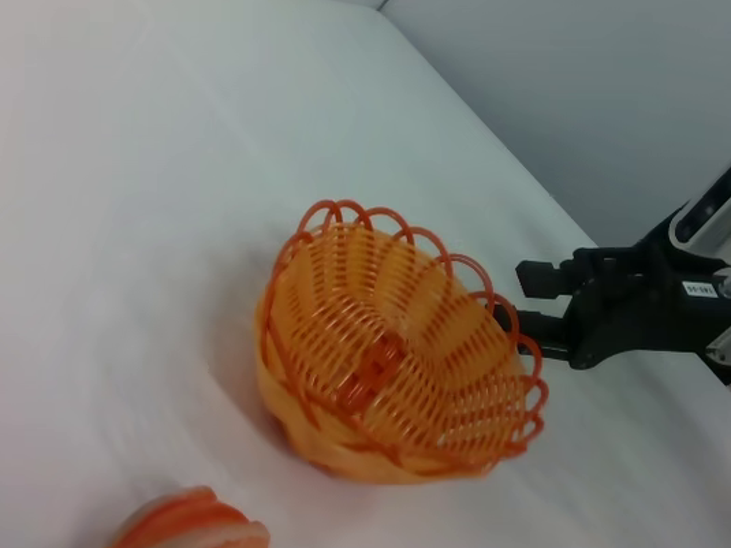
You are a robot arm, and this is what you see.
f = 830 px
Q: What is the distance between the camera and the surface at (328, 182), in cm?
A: 51.3
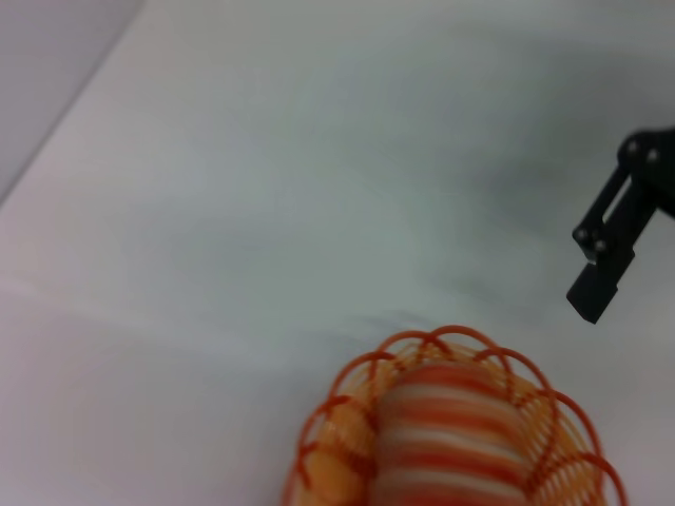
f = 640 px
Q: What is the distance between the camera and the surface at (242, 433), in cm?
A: 32.1
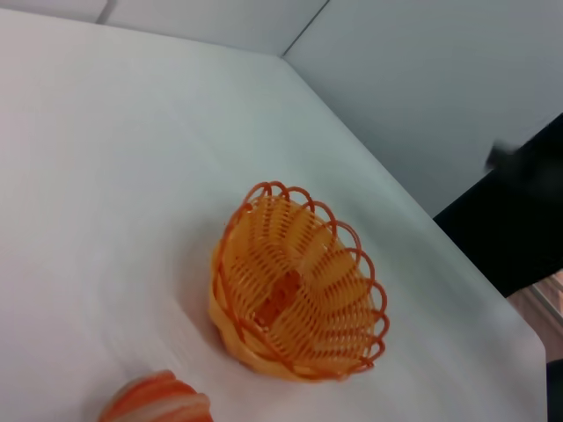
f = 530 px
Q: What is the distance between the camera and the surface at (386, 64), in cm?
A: 81.5
